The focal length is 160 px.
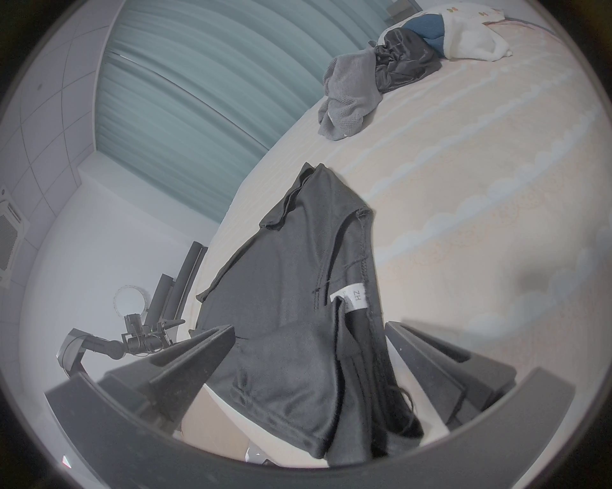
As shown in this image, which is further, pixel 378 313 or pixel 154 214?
pixel 154 214

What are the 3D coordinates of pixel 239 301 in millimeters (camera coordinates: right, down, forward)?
(-122, 105, 285)

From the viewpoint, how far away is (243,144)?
1423mm

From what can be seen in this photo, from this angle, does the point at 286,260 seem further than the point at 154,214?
No

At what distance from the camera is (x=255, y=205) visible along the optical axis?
20.92 inches

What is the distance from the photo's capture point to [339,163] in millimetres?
249

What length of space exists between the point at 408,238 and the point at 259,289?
21.6 cm

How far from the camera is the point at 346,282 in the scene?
13.6 cm

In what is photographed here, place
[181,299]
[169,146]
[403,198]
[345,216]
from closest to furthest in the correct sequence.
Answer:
[403,198] < [345,216] < [169,146] < [181,299]

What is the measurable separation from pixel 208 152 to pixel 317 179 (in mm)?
1891

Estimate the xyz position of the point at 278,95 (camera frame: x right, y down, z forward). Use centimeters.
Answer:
(-21.7, -121.0, 104.6)

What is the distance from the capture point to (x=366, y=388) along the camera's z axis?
78 millimetres

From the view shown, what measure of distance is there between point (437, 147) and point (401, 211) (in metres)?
0.085

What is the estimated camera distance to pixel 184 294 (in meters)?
1.870

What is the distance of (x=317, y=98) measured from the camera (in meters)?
1.045

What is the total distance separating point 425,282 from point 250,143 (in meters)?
1.776

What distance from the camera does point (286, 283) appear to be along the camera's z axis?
203 mm

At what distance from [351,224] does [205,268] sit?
2.736 feet

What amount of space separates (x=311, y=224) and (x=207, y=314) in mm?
411

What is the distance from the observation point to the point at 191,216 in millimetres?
2240

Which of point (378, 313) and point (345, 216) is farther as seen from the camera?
point (345, 216)

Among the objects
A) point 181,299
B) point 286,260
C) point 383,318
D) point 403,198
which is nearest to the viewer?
point 383,318

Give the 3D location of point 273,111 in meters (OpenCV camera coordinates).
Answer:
(-0.266, -1.130, 1.162)
